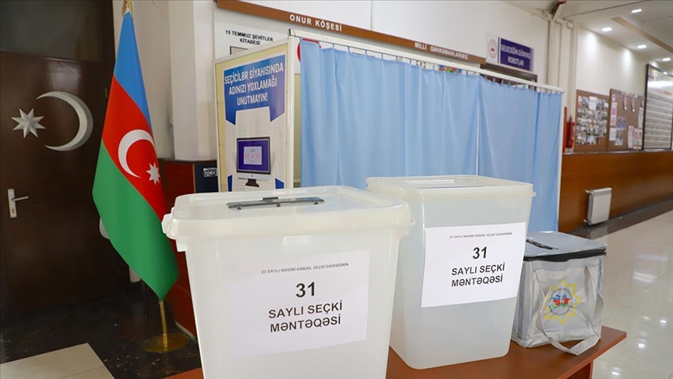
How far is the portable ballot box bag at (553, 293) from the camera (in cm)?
99.2
